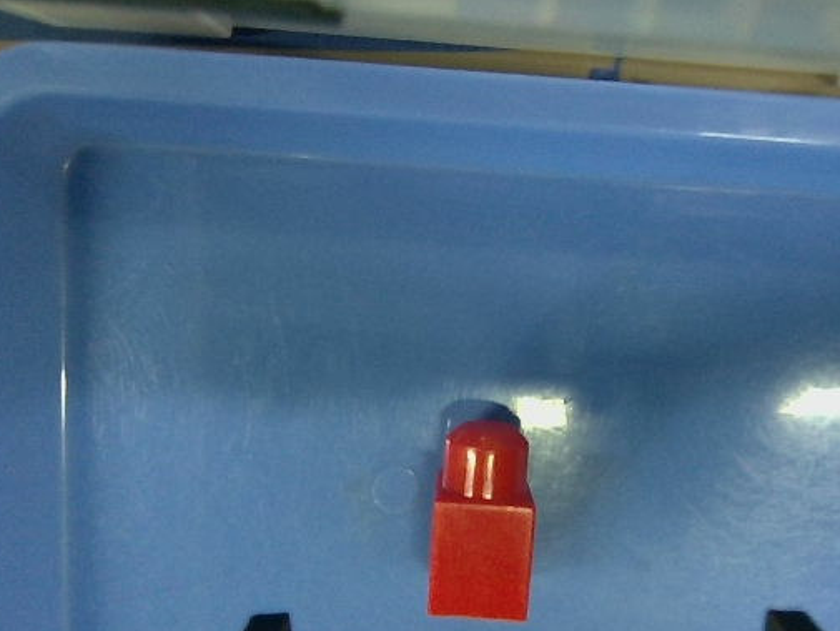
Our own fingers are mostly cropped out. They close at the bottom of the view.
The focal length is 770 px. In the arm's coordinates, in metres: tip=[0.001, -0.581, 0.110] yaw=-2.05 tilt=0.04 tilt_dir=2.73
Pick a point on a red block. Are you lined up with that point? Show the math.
Red block: pixel (484, 505)
Spot straight below the gripper: (512, 505)
Offset right in the image ≈ -0.008 m
Offset up in the image ≈ -0.001 m
Image right, in the arm's axes = (cos(yaw), sin(yaw)) = (cos(-2.05), sin(-2.05)) = (-0.461, -0.887)
Image up, in the arm's axes = (-sin(yaw), cos(yaw)) = (0.887, -0.461)
Move = offset right · image right + offset up · image up = -0.008 · (-0.461, -0.887) + (-0.001) · (0.887, -0.461) = (0.003, 0.008) m
Goal = tip + move = (0.001, -0.581) + (0.003, 0.008) = (0.004, -0.573) m
Length of the move = √(0.003² + 0.008²) = 0.009 m
Lined up (within 0.02 m)? 0.009 < 0.02, so yes
